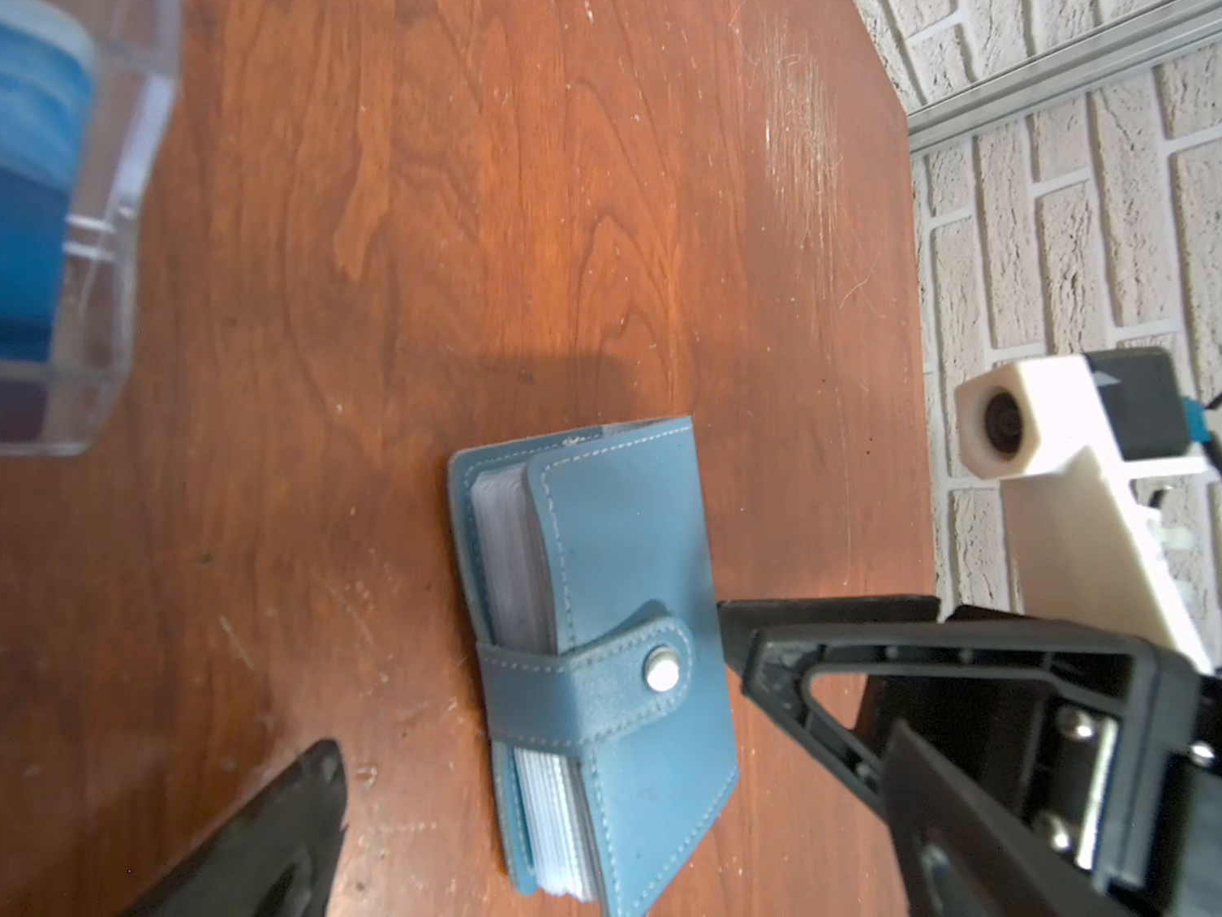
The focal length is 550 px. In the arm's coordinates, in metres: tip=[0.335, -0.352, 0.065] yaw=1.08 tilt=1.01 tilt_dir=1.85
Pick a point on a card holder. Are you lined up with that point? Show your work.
Card holder: pixel (578, 705)
Going straight down, the gripper lands at: (441, 712)
Offset right in the image ≈ 0.013 m
Offset up in the image ≈ 0.003 m
Image right, in the arm's axes = (cos(yaw), sin(yaw)) = (cos(1.08), sin(1.08)) = (0.471, 0.882)
Image up, in the arm's axes = (-sin(yaw), cos(yaw)) = (-0.882, 0.471)
Move = offset right * image right + offset up * image up = 0.013 * (0.471, 0.882) + 0.003 * (-0.882, 0.471) = (0.003, 0.013) m
Target = tip + move = (0.335, -0.352) + (0.003, 0.013) = (0.338, -0.339) m
Length of the move = sqrt(0.003^2 + 0.013^2) = 0.013 m
Lined up (within 0.02 m)? 0.013 < 0.02, so yes
